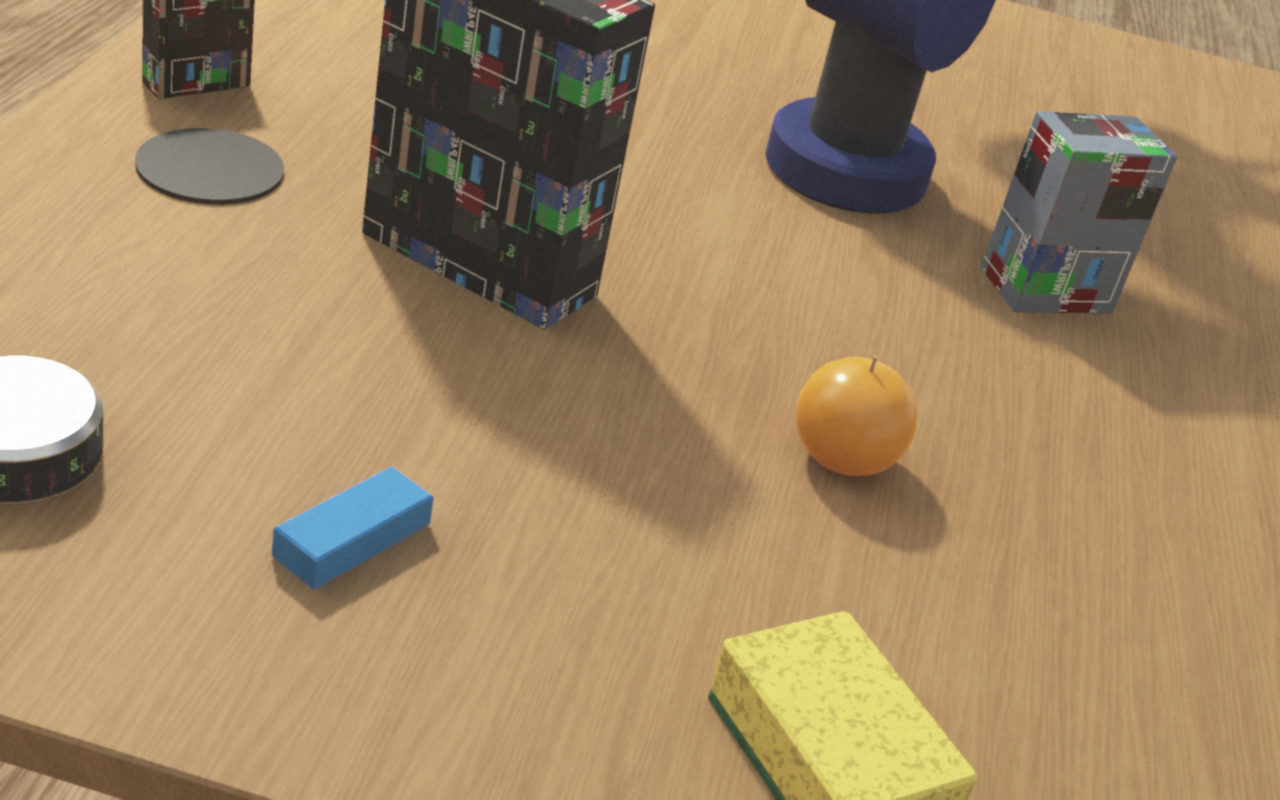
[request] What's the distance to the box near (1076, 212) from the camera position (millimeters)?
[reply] about 1115 millimetres
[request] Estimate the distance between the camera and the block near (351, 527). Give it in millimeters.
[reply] about 820 millimetres
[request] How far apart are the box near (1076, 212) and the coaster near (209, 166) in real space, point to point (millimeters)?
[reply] about 583 millimetres
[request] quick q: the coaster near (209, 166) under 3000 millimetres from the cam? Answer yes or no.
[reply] yes
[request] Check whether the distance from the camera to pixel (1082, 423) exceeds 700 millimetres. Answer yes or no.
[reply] yes
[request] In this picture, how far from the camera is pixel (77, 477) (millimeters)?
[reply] about 830 millimetres
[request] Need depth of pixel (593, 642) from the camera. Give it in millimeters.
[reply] about 816 millimetres
